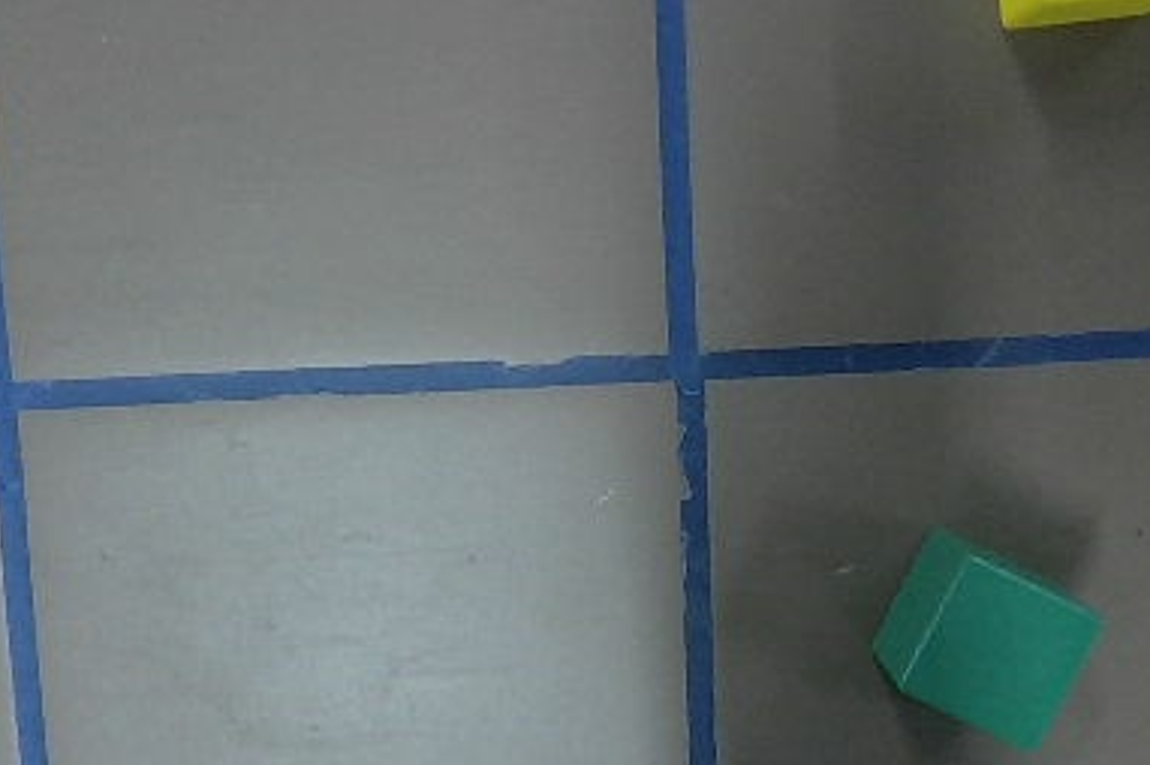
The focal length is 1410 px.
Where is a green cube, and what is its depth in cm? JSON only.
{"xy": [976, 640], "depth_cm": 44.3}
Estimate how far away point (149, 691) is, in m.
0.508
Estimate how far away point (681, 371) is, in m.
0.487
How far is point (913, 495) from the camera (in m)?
0.491
